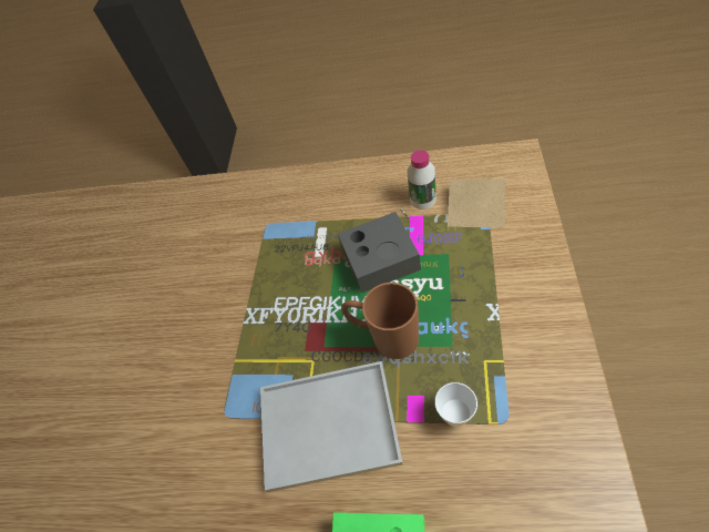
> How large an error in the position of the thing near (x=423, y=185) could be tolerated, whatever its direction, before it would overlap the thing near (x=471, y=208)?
0.02 m
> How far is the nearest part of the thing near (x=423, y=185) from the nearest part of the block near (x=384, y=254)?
0.05 m
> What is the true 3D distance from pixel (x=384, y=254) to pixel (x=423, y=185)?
0.14 m
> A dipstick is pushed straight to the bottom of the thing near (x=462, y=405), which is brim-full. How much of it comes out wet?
0.04 m
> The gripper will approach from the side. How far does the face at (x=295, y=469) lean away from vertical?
90 degrees
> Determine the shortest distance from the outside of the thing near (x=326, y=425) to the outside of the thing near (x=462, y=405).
0.06 m
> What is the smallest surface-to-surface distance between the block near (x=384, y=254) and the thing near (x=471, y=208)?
0.08 m
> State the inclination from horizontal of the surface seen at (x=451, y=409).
1 degree
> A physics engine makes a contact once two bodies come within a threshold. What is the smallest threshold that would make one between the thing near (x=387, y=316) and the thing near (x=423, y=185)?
0.22 m
